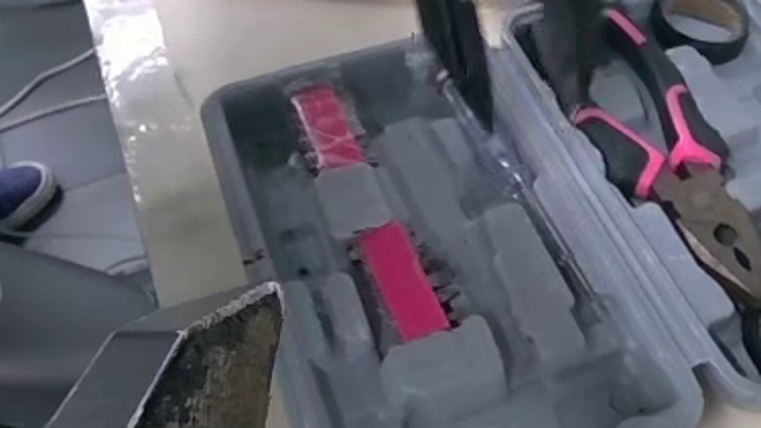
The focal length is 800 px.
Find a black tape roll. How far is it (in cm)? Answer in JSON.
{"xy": [688, 1], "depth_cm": 34.6}
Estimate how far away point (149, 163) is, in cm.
32.0
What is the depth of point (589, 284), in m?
0.272
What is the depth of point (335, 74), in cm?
32.1
